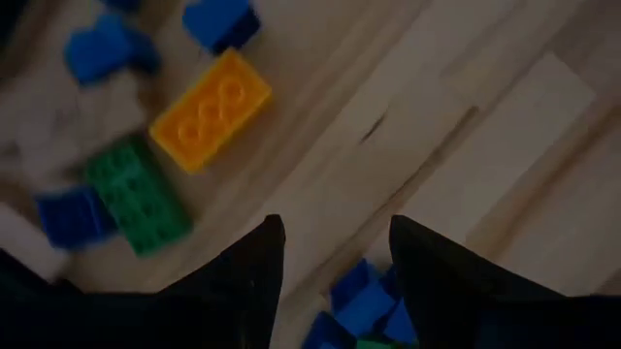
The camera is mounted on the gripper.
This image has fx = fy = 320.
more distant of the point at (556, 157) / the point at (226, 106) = The point at (556, 157)
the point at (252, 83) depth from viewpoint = 0.17 metres
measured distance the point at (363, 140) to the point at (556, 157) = 0.12 metres
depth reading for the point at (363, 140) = 0.19 metres
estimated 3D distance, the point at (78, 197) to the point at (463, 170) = 0.23 metres
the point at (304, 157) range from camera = 0.20 metres
